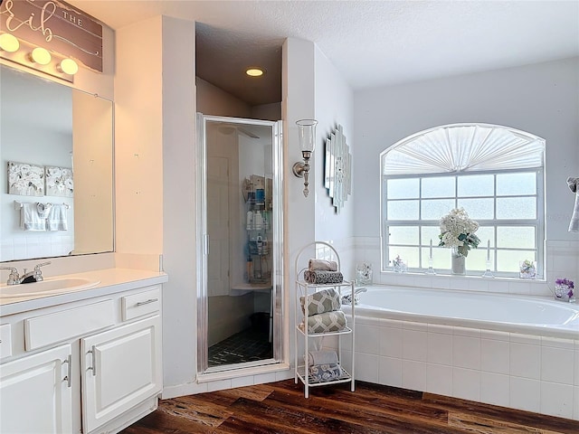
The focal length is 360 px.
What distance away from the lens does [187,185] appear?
2490 millimetres

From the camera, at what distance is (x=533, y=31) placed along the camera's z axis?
8.70 feet

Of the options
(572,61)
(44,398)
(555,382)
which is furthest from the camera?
(572,61)

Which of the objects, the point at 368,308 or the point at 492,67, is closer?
the point at 368,308

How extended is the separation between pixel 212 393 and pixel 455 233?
256cm

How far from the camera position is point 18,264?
2006 mm

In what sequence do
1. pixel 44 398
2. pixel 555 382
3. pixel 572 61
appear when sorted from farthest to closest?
1. pixel 572 61
2. pixel 555 382
3. pixel 44 398

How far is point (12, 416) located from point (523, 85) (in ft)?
14.0

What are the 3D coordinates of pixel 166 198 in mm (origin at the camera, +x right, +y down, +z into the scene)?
(-833, -126, 2414)

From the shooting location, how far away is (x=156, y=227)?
7.94 feet

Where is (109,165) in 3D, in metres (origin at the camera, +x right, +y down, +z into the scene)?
(-1.29, -0.37, 2.54)

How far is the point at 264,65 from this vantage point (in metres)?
3.29

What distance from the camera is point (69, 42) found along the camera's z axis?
227 cm

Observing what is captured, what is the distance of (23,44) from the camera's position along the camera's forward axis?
206 centimetres

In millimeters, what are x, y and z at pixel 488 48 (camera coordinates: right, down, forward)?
(1640, -1387, 2922)

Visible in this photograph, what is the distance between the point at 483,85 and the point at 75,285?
148 inches

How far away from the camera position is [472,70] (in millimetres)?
3361

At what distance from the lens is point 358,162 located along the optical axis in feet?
12.8

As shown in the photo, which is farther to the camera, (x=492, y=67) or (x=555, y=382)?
(x=492, y=67)

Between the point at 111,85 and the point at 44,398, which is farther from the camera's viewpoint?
the point at 111,85

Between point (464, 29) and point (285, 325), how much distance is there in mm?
2589

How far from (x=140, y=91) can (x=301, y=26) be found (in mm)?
1243

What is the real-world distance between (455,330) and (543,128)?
2.10m
